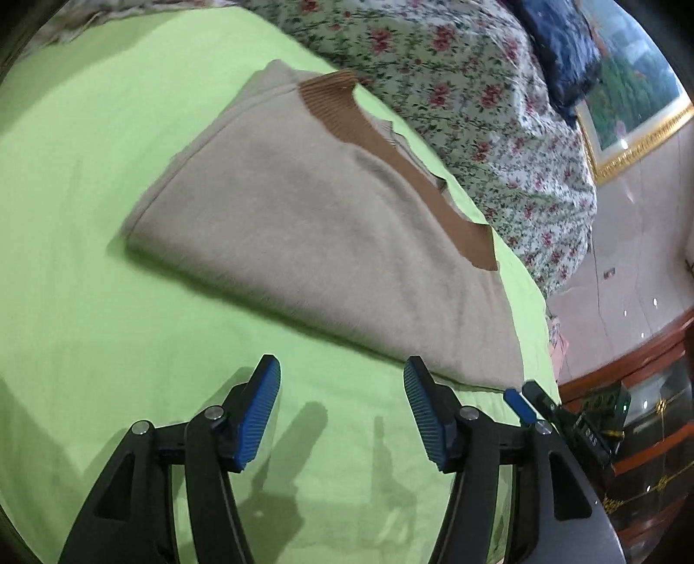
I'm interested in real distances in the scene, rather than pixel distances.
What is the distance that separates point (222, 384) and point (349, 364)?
8.2 centimetres

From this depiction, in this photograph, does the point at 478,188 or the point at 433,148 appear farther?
the point at 478,188

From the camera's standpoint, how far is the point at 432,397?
0.08 meters

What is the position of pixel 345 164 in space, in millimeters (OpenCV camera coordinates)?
(4, -110, 214)

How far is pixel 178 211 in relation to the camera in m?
0.12

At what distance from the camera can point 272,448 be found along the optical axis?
0.363 feet

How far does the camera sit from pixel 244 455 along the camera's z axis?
0.06m

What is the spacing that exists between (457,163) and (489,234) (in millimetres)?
176

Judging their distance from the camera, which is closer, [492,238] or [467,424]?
[467,424]

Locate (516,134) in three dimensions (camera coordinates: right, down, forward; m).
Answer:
(0.364, -0.328, 0.402)

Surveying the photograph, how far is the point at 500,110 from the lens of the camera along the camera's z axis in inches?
13.96

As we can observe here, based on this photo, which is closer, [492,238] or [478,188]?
[492,238]

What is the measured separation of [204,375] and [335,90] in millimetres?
303

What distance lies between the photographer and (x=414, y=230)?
249mm

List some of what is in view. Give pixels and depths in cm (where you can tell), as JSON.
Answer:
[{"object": "floral quilt", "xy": [456, 87], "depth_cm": 34.2}, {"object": "beige sweater", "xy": [311, 224], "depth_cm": 17.1}, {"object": "lime green sheet", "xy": [87, 304]}]

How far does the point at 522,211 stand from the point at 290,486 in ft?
2.57

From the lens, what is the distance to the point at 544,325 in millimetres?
708

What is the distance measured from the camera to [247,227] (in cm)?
14.1
